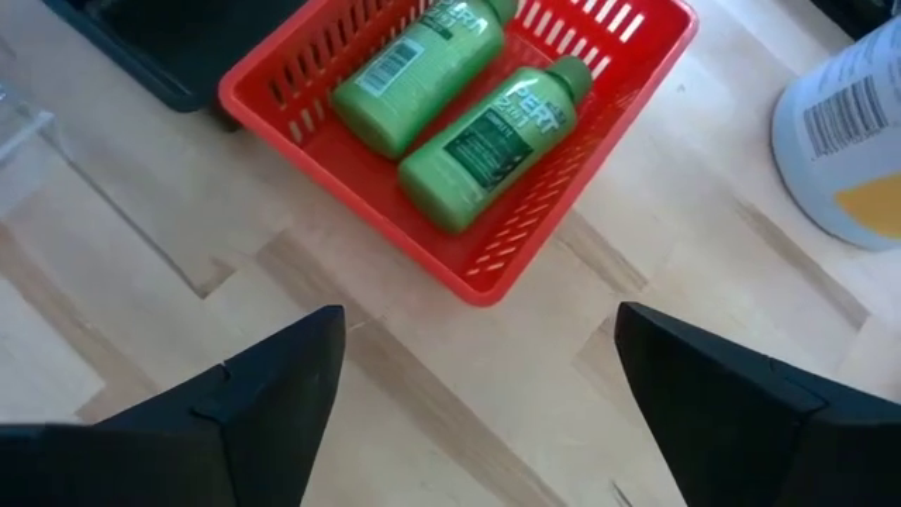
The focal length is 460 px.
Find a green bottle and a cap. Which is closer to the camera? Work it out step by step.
Green bottle: pixel (392, 97), depth ≈ 18.3 cm
Cap: pixel (570, 69), depth ≈ 20.5 cm
Comparison: 18.3 < 20.5
Closer to the camera: green bottle
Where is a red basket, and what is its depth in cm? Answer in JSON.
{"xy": [629, 35], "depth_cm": 20.3}
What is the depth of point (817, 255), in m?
0.236
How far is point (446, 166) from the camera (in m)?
0.182
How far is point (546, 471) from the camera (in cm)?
19.0
